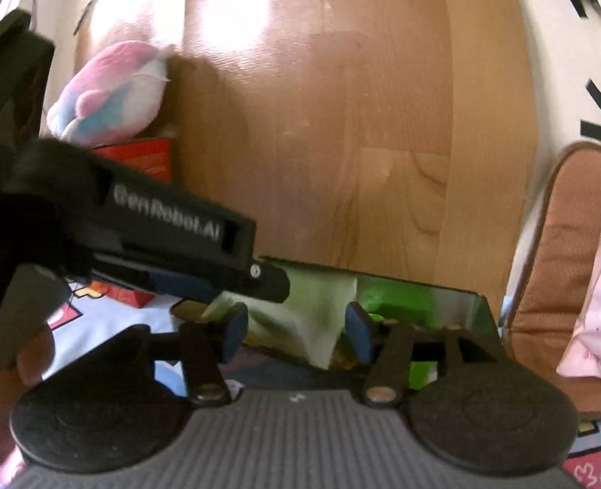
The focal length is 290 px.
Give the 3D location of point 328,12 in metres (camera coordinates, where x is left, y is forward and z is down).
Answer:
(-0.029, 0.224, -0.237)

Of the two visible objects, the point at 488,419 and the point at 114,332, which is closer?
the point at 488,419

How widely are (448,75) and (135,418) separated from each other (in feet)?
0.990

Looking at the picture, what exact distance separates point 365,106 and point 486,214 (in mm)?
160

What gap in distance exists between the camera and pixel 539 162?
0.665 feet

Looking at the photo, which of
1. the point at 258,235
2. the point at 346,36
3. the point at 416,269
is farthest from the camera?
the point at 258,235

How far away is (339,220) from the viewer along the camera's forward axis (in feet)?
0.996

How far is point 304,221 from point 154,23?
385mm

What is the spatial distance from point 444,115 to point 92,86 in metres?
0.363

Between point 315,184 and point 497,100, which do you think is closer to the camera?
point 497,100

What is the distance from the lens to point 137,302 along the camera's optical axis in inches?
11.73

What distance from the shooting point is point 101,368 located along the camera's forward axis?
0.054 meters

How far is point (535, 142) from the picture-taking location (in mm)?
193

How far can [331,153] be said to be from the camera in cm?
28.0

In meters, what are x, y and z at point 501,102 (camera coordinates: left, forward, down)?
(-0.187, 0.194, -0.130)

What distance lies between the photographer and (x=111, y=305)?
0.295 metres

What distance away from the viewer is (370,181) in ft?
0.905

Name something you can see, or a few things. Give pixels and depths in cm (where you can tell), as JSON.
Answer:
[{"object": "tin", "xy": [458, 305], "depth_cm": 20.4}, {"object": "green packet", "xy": [314, 317]}, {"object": "plush toy", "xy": [112, 95], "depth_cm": 22.7}, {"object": "brown cushion", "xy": [559, 263]}]
